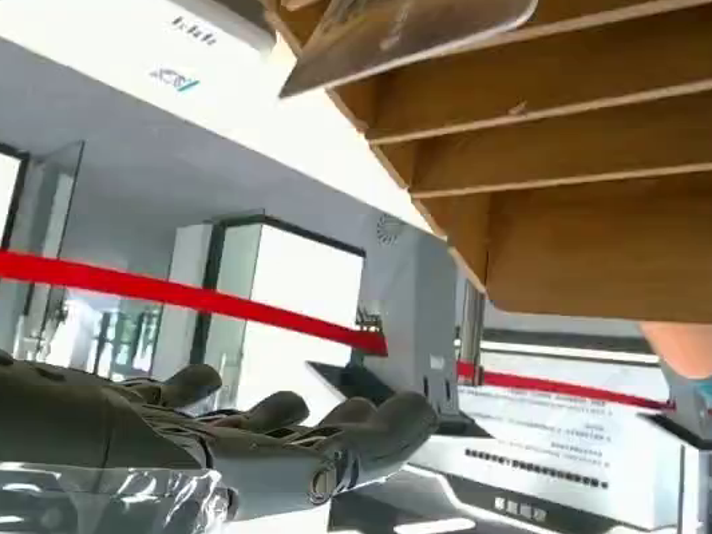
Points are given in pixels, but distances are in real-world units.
the spot at (249, 14) distance from the spot at (505, 264) = 161 millimeters
the spot at (396, 307)-to-spot at (519, 491) depth gap = 6526 millimeters
the spot at (505, 264) depth estimate = 225 millimeters
camera depth of the spot at (368, 107) = 179 millimeters
the spot at (114, 284) z distance from camera = 1071 millimeters
farther one between the spot at (249, 14) and the spot at (647, 165) = The spot at (249, 14)
Euclidean the spot at (647, 165)–the spot at (396, 307) = 1394 millimeters
